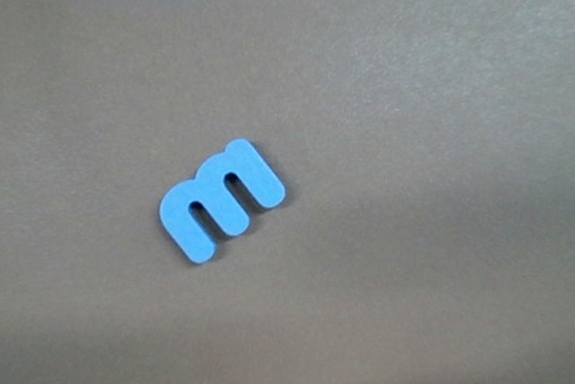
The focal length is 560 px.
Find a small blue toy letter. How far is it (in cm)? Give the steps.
Location: (238, 163)
Opposite edges: (172, 237), (265, 164)
Apparent size = √((265 - 172)² + (237 - 164)²) = 118 px
Physical size ≈ 3.7 cm
Depth = focal length × physical size / apparent size = 560 × 3.7 / 118 = 17.6 cm
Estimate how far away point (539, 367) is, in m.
0.180
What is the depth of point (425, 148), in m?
0.176
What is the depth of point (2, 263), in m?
0.185
